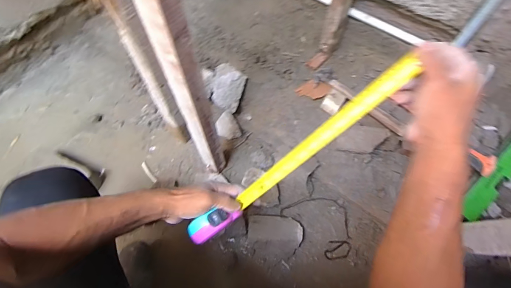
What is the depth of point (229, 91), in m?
0.855
